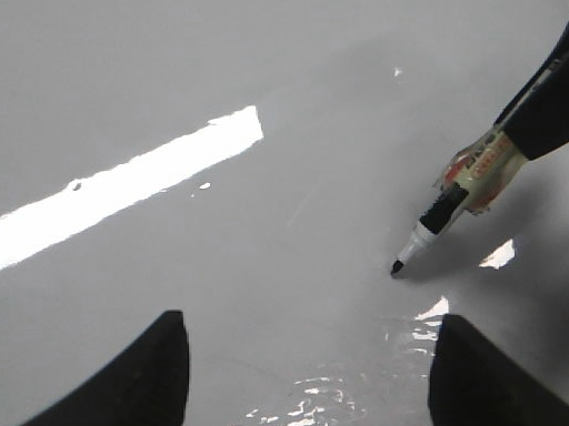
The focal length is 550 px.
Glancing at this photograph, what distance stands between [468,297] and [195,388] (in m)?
0.158

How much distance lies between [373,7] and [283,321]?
24.7 centimetres

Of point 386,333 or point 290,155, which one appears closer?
point 386,333

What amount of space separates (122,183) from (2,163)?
52 millimetres

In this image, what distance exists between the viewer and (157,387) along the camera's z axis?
9.3cm

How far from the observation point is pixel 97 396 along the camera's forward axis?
0.080 metres

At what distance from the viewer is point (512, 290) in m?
0.319

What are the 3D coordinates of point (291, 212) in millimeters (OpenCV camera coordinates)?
(4, 0, 294)

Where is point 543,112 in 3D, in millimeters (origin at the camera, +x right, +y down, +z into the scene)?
(117, -45, 242)

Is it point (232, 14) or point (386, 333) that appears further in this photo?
point (232, 14)

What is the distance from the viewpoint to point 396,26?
15.36 inches

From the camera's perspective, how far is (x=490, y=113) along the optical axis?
38.0cm

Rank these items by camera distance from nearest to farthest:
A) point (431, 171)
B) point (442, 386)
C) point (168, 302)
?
point (442, 386)
point (168, 302)
point (431, 171)

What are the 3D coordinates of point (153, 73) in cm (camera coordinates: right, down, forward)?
(-7.2, -7.7, 30.5)

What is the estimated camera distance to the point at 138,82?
0.299 m

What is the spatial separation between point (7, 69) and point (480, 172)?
9.33 inches

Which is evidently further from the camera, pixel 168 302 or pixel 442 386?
pixel 168 302

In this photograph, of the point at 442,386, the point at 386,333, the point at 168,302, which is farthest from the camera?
the point at 386,333

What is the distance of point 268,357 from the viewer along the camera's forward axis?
257 millimetres

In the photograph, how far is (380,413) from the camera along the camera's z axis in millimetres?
262

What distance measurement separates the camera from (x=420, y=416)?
0.879 feet

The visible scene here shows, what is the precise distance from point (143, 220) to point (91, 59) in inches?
3.81

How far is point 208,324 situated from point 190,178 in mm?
76
